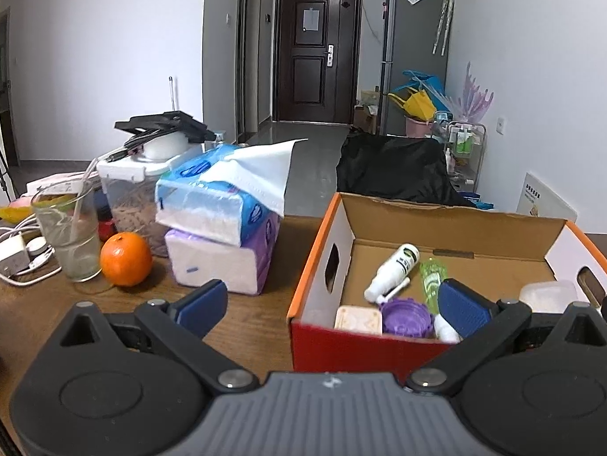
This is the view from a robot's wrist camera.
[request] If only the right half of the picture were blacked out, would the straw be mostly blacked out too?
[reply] No
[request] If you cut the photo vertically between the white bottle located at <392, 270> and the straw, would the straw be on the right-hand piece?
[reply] No
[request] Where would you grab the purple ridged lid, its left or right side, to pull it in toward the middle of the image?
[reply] Left
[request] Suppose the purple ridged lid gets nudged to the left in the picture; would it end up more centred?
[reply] Yes
